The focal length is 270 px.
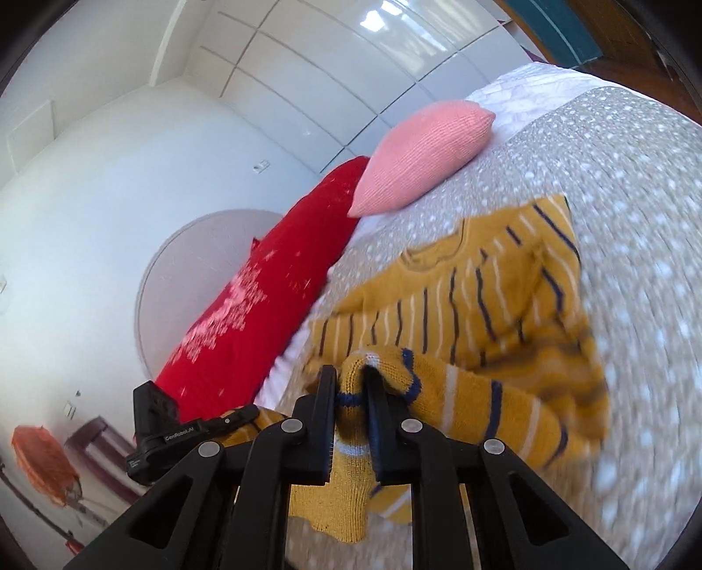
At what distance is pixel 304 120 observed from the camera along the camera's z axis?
6.296ft

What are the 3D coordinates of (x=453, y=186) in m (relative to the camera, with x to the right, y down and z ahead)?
(0.216, -0.235, 0.480)

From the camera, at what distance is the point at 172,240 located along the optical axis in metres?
1.370

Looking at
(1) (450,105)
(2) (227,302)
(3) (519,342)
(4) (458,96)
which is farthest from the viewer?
(4) (458,96)

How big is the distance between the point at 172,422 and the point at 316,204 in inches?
31.36

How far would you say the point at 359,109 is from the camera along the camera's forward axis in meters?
1.702

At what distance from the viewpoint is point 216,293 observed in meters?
1.466

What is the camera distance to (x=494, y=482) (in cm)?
5.0

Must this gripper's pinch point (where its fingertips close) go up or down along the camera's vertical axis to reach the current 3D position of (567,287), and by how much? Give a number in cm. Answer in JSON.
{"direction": "up", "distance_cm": 4.7}

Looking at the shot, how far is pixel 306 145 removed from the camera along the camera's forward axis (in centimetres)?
210.6

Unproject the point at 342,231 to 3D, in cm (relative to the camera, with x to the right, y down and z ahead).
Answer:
(-1.2, -22.1, 82.6)

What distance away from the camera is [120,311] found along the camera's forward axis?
1.129m

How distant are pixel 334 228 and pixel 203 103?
91.46 inches

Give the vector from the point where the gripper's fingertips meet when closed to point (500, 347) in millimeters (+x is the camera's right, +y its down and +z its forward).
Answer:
(124, 0, 62)

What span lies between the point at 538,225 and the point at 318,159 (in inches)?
92.46

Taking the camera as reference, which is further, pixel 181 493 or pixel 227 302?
pixel 227 302

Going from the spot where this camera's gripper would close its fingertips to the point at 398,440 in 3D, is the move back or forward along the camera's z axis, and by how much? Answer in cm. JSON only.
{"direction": "back", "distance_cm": 5.5}

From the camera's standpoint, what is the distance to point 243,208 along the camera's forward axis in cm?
179.3

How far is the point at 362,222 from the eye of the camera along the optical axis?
865 mm

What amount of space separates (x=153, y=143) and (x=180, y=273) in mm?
1202

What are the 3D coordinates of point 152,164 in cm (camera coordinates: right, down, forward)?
(-142.1, -101.6, 140.7)

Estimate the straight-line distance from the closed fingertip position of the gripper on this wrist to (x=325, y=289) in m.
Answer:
0.583

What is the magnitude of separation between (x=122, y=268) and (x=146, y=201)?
1.656 feet

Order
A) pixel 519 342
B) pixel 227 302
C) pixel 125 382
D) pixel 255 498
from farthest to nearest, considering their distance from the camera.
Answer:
pixel 125 382, pixel 227 302, pixel 519 342, pixel 255 498

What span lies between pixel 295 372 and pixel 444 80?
6.578 feet

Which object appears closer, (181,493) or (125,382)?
(181,493)

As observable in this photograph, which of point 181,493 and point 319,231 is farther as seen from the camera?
point 319,231
